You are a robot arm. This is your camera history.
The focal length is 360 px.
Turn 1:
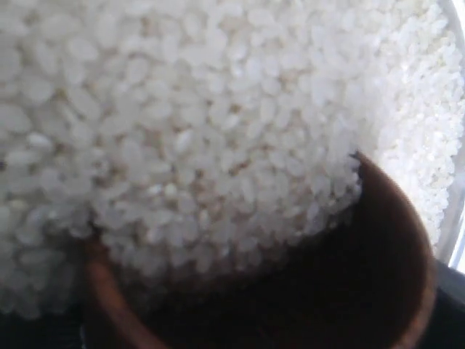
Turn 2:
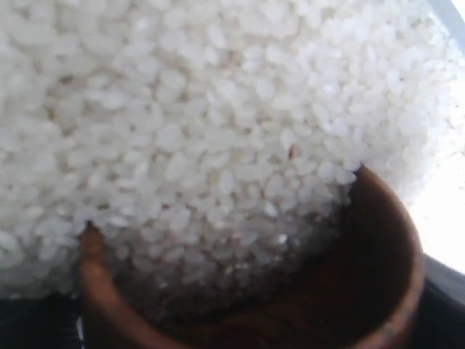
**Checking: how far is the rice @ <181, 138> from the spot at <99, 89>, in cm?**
1.9 cm

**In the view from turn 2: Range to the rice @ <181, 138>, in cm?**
7.7 cm

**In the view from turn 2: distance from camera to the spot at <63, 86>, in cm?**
6.6 cm

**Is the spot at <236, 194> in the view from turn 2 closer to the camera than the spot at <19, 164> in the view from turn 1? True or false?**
false

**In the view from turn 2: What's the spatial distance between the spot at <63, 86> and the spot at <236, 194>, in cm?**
4.3 cm

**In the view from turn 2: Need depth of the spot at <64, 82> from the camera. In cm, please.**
6.6 cm

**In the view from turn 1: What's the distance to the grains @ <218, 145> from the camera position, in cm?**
7.5 cm

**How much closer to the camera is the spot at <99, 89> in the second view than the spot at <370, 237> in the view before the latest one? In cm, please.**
2.5 cm

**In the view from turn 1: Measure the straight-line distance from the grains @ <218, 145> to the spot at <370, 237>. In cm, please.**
4.9 cm

